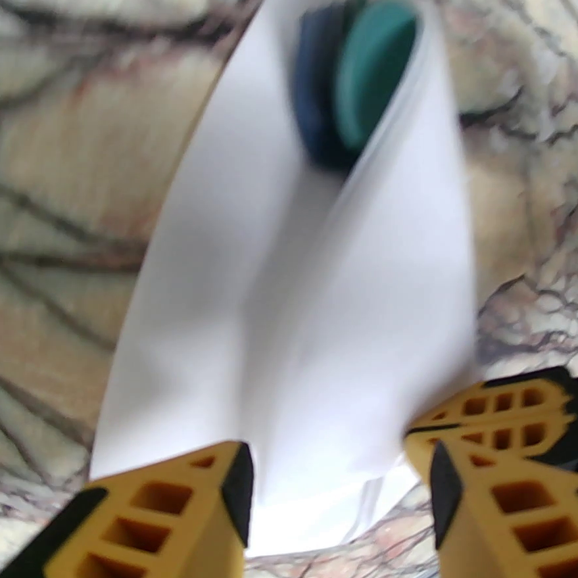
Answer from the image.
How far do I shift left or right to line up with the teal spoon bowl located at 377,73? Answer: Right: 1.7 centimeters
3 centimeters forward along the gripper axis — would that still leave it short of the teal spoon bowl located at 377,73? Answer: Yes
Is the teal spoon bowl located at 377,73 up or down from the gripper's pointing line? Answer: Up
